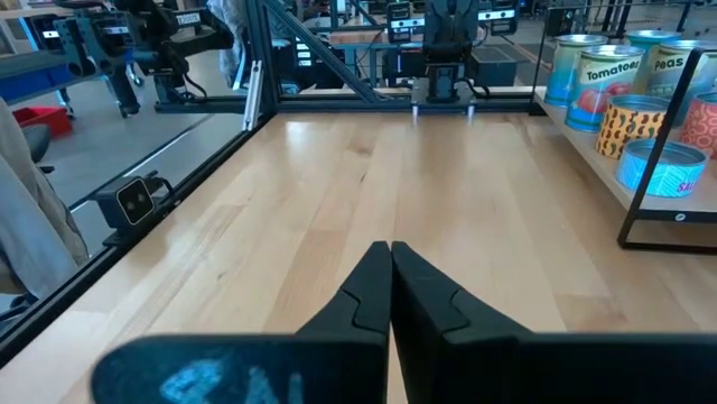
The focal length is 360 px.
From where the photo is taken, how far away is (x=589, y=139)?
46.0 centimetres

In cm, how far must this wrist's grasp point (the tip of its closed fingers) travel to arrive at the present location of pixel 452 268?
24.6

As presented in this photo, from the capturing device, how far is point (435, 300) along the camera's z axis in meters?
0.070

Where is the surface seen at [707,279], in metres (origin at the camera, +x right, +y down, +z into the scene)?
(0.299, 0.068, 0.306)

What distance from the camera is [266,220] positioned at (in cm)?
42.8

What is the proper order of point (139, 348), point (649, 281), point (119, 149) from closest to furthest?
point (139, 348), point (649, 281), point (119, 149)

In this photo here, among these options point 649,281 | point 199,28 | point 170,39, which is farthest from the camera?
point 199,28

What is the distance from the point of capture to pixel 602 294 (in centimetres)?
30.1

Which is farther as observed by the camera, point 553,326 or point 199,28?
point 199,28

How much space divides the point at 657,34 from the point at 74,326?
0.808 metres

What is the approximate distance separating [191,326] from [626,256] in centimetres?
39.6

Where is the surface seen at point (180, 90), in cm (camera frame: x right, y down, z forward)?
(-40.1, -25.0, 82.4)

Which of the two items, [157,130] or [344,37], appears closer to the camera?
[344,37]

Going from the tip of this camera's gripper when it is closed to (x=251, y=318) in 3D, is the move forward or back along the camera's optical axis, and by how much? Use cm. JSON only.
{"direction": "forward", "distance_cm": 19.3}

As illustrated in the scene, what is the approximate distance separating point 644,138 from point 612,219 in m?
0.088

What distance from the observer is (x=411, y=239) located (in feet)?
1.248

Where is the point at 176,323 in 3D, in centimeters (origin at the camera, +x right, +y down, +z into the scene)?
(-15.1, 10.3, 30.2)

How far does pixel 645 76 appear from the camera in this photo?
0.483 metres

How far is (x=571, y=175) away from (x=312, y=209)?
341 millimetres

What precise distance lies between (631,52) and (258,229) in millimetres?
499

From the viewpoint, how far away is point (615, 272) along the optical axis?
0.321 m

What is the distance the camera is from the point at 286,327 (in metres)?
0.292

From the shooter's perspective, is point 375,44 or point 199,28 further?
point 375,44

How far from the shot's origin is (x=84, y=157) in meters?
2.592

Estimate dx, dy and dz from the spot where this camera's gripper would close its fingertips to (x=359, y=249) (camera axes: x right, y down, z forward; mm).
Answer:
(-8, 32, 262)

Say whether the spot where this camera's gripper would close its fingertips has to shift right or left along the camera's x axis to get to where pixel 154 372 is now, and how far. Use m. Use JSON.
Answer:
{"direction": "left", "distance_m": 0.030}

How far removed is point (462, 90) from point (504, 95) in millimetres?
91
